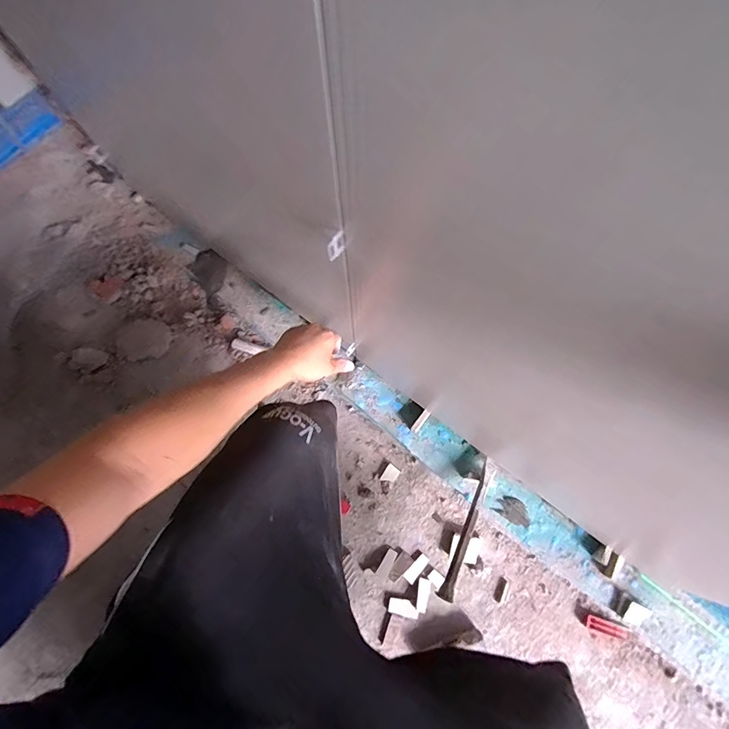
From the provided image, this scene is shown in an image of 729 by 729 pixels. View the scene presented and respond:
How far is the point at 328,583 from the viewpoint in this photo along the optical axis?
481 millimetres

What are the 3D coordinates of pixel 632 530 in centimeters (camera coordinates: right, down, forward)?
(42.8, 26.5, 67.3)

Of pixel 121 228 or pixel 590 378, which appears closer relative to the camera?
pixel 590 378

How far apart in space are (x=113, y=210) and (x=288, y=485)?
747 millimetres

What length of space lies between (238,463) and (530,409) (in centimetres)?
50.4

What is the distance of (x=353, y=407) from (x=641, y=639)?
0.614 metres

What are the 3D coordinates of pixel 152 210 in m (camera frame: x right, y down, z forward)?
(-0.440, -0.321, 0.877)

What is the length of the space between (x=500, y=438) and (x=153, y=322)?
69.7 cm

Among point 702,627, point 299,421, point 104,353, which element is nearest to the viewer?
point 299,421

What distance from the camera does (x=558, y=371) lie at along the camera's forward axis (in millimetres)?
722

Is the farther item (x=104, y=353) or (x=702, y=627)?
(x=104, y=353)

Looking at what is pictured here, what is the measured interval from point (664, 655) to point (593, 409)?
41.1 cm

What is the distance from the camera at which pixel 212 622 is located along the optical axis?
427 mm

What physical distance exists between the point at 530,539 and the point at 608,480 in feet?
0.531

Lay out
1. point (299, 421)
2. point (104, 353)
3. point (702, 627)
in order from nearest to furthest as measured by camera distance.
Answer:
point (299, 421)
point (702, 627)
point (104, 353)

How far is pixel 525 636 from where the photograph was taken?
2.314 ft

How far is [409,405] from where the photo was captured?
77.7 cm

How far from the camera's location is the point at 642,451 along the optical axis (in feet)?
2.172

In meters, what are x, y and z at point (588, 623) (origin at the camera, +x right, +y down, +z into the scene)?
(0.377, 0.435, 0.709)

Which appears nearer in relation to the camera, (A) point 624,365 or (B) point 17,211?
(A) point 624,365

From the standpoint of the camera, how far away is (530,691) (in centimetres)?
45.0

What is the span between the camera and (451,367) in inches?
29.78

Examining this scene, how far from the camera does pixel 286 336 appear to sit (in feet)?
2.012
